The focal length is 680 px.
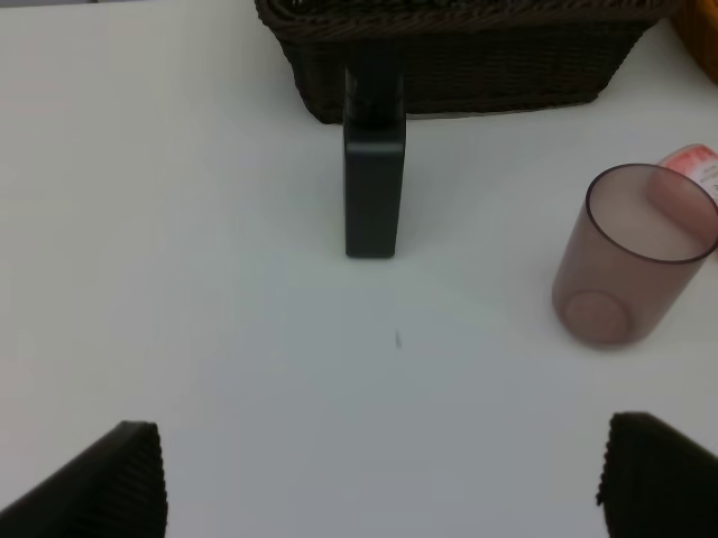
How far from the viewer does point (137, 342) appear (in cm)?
40.7

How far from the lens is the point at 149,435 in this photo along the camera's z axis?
116mm

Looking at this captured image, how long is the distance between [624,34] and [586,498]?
31.1cm

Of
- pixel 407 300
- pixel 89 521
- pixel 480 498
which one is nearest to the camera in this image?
pixel 89 521

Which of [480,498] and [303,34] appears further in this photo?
[303,34]

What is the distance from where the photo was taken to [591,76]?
1.675 ft

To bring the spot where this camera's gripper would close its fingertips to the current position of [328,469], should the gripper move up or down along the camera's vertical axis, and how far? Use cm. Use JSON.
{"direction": "down", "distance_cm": 7.4}

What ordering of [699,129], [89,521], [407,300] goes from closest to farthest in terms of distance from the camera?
[89,521] < [407,300] < [699,129]

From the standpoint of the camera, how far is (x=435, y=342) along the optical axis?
0.413 meters

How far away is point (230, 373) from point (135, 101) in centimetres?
25.6

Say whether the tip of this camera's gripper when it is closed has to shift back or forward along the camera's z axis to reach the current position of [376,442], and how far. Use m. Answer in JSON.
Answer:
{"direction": "forward", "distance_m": 0.250}

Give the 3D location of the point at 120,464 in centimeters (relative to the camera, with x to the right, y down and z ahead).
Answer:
(-3.7, 2.9, 10.4)

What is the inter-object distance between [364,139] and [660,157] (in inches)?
10.48

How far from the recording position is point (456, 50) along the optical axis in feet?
1.551

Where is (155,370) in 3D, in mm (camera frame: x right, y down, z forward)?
(-122, 56, 397)

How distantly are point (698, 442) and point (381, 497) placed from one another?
178mm

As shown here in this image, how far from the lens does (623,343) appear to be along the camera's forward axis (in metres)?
0.402

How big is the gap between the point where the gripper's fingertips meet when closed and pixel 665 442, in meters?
0.047

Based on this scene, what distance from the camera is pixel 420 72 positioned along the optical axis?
1.605 ft

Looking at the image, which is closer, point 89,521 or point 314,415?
point 89,521

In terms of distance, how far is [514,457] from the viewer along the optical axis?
0.370 metres

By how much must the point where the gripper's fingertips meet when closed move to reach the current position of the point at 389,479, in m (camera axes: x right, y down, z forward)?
(0.010, 0.079, 0.238)

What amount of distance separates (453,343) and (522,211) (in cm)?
12.2

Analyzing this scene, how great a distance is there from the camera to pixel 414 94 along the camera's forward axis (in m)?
0.511

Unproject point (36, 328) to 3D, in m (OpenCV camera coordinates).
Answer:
(-0.197, 0.033, 0.411)

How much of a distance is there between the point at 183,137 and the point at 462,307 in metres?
0.248

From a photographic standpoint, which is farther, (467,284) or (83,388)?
(467,284)
